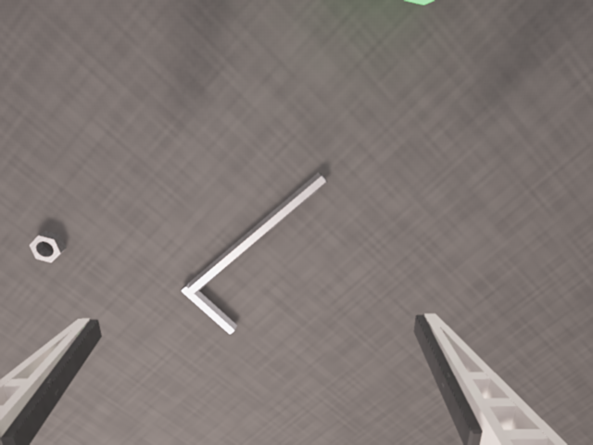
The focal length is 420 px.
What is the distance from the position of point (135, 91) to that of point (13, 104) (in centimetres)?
4.2

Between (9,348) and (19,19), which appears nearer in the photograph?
(19,19)

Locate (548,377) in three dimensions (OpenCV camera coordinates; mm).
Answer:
(110, 68, 186)

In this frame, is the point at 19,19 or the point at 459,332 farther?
the point at 459,332

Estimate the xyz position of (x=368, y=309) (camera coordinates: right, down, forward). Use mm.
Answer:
(29, 35, 173)

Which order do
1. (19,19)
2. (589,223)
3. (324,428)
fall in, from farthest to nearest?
(324,428) → (589,223) → (19,19)

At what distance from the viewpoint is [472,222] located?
0.523 feet

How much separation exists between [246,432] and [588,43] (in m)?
0.203

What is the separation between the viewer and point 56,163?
15.0cm

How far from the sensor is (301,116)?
0.145 m

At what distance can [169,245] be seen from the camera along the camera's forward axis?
16.2 centimetres

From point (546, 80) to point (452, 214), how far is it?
0.054 meters

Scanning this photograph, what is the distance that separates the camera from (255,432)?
0.196 metres

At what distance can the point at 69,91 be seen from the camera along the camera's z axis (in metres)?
0.142

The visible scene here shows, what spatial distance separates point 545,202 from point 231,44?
125mm

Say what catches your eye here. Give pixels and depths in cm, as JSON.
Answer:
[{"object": "hex key", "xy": [244, 247], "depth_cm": 15.7}, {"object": "nut", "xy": [43, 250], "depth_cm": 16.0}]

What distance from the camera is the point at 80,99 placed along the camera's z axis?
5.61 inches

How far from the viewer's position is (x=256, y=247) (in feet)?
0.533
